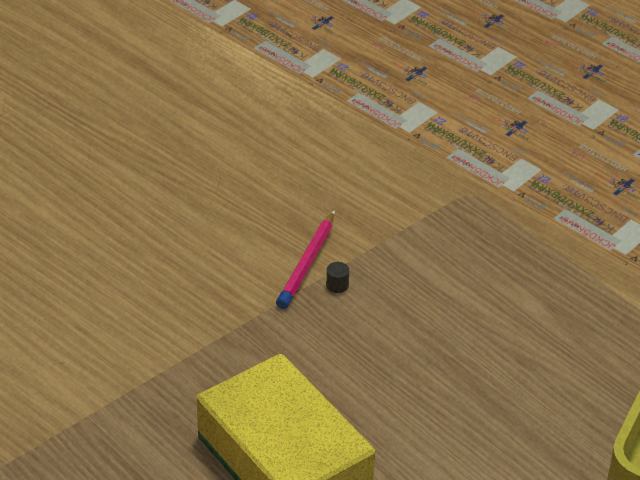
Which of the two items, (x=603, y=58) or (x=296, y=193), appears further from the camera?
(x=603, y=58)

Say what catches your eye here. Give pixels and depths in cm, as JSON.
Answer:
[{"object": "cap", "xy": [337, 277], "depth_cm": 119.7}]

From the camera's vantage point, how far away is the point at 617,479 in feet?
3.505

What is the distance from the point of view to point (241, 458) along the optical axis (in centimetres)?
106.1

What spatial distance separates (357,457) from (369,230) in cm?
24.8

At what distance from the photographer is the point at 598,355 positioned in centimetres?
116.9

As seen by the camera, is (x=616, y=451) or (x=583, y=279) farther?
(x=583, y=279)

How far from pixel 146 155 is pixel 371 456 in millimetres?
357

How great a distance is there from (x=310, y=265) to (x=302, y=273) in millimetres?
12

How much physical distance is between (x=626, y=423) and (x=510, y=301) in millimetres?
152

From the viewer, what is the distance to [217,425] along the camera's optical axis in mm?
1073

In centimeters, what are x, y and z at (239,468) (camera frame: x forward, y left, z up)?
(107.0, 4.8, -13.7)

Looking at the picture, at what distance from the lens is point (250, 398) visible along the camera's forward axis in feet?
3.549

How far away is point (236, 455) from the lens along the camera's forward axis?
41.97 inches

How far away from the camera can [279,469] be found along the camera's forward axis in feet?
3.414

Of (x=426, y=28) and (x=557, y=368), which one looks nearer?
(x=557, y=368)

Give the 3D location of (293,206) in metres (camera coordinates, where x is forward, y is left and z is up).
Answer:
(1.274, 0.019, 0.024)

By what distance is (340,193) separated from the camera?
1.286 metres
